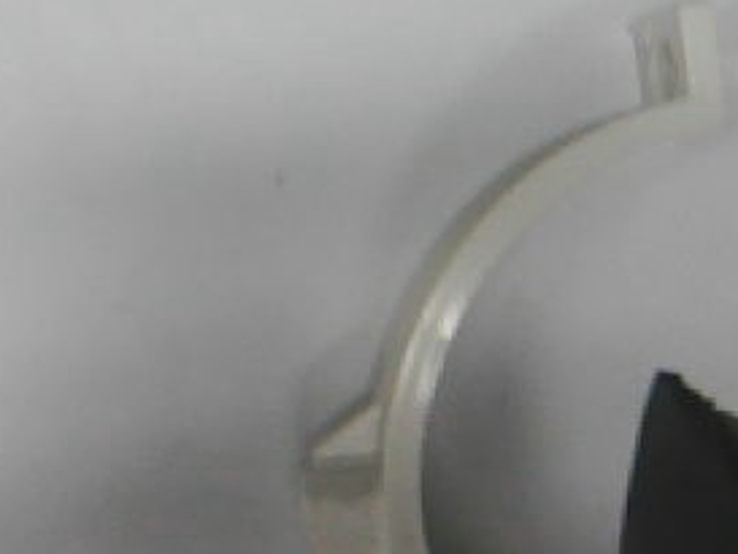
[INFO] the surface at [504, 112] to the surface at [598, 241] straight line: 3 cm
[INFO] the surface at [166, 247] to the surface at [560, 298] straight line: 7 cm
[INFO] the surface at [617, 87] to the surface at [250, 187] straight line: 7 cm
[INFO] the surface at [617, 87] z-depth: 23 cm
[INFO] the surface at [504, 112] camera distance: 23 cm
